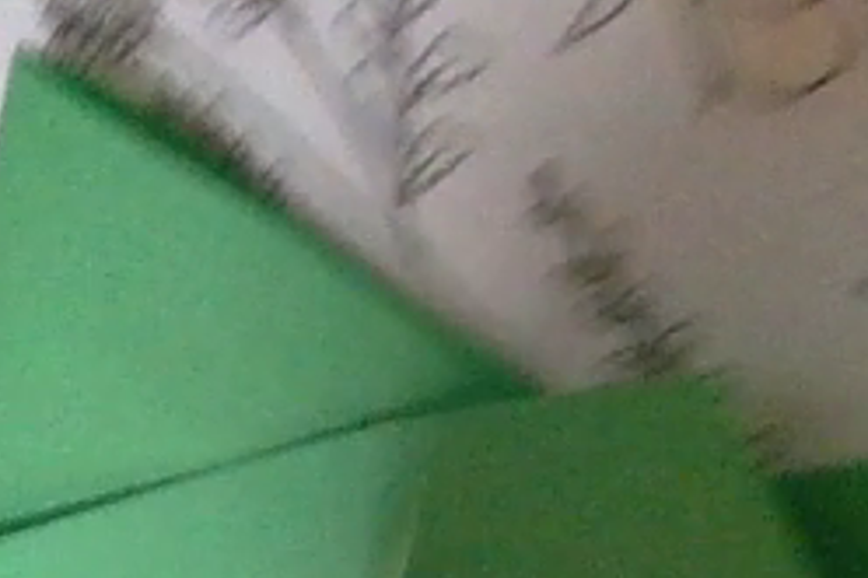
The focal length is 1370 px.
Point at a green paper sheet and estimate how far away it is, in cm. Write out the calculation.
Position in the image: (152, 327)
Edge pixels: (121, 107), (218, 465)
Size in pixels = √((218 - 121)² + (465 - 107)²) = 371 px
Actual size ≈ 2.7 cm
Distance = focal length · actual size / size in pixels = 1370 · 2.7 / 371 = 10.0 cm
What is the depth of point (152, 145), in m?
0.100
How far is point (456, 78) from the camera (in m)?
0.084
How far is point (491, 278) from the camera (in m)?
0.084
